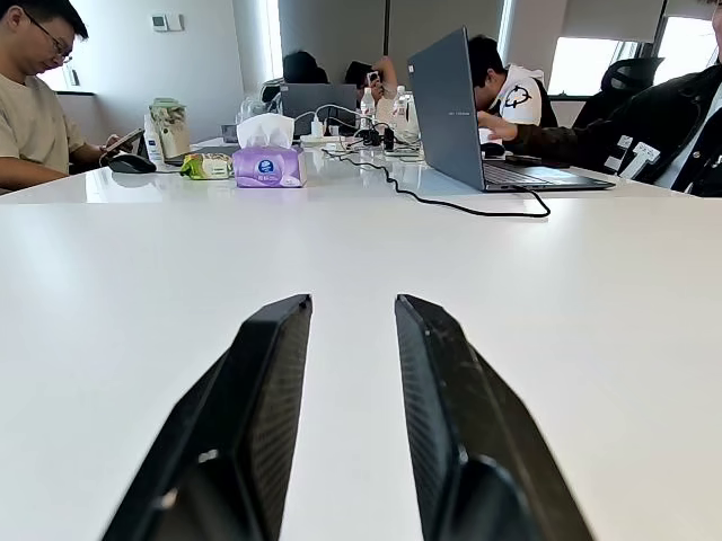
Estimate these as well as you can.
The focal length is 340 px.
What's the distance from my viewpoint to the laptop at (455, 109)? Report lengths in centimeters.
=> 61.0 centimeters
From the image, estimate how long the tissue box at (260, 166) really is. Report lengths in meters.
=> 0.120 meters
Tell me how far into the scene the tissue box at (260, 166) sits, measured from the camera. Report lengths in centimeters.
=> 60.5 centimeters
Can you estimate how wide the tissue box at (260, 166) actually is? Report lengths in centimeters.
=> 6.7 centimeters
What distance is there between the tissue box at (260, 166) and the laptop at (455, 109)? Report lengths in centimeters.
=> 36.1 centimeters
